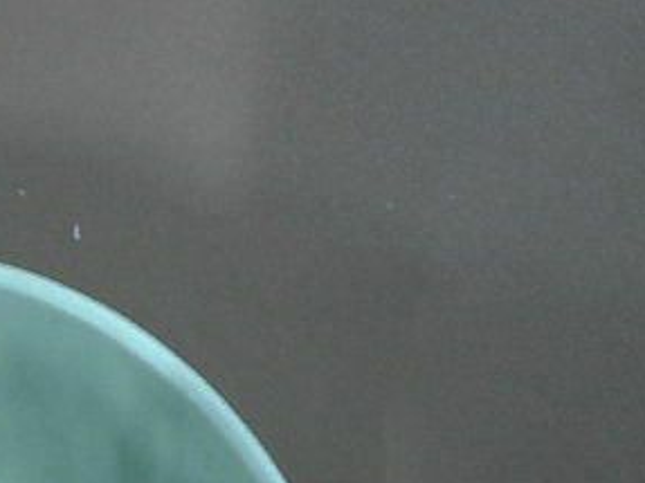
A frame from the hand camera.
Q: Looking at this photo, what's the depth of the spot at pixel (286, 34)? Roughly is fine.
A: 8 inches
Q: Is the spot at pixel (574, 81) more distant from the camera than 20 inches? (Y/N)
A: N
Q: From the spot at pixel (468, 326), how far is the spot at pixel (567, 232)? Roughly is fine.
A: 1 inch
